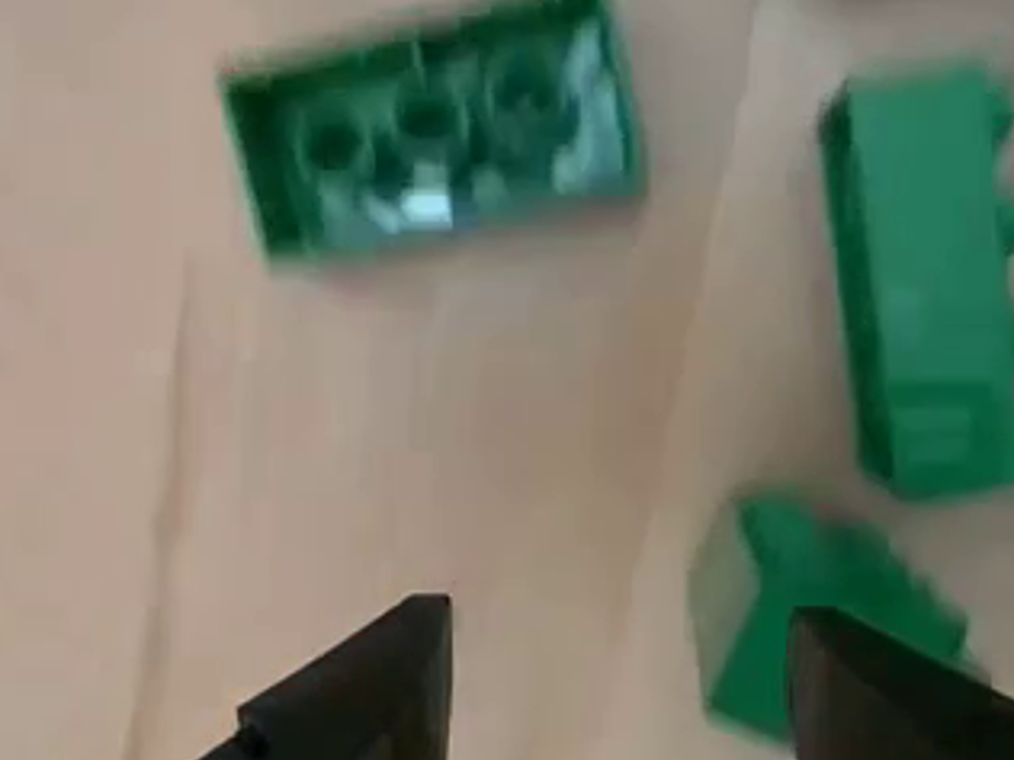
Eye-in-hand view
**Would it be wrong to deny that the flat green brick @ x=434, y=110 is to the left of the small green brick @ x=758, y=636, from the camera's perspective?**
yes

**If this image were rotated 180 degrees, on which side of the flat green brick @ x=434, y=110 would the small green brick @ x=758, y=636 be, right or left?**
left

